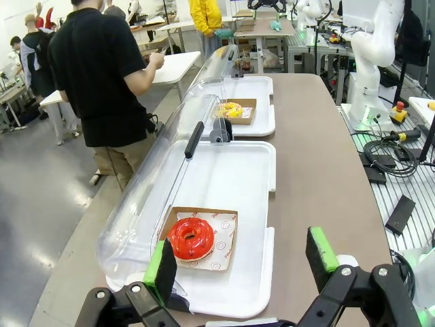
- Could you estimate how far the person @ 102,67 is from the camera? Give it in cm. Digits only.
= 73.5
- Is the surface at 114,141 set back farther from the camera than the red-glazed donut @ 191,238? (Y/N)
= Y
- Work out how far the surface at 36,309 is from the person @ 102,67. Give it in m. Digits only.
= 1.572
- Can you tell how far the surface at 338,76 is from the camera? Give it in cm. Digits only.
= 236.3
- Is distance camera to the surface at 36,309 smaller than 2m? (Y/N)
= Y
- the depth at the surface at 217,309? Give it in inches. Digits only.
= 13.8
